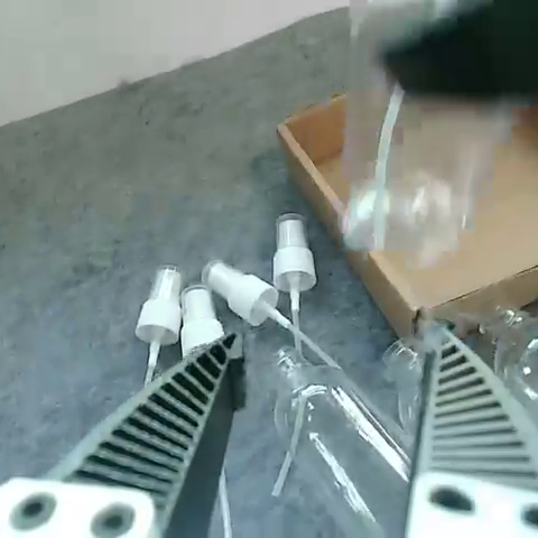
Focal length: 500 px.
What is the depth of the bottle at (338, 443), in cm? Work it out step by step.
True size: about 4.6 cm
Opposite edges: (298, 474), (380, 413)
Size in pixels = sqrt((380 - 298)^2 + (474 - 413)^2) = 102 px
Depth = focal length * true size / size in pixels = 500 * 4.6 / 102 = 22.5 cm
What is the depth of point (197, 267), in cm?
30.3
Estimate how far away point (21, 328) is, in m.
0.30
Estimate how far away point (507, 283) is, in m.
0.22
